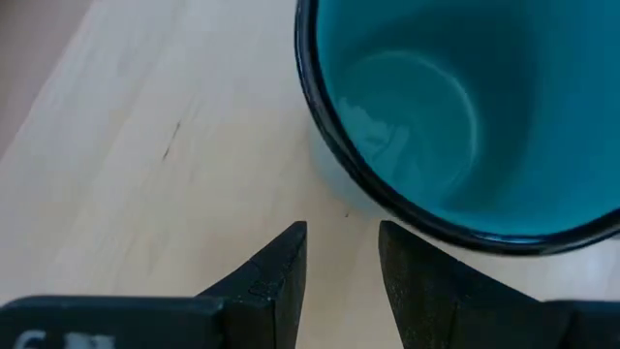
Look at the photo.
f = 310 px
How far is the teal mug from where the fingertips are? Around 4.4 inches
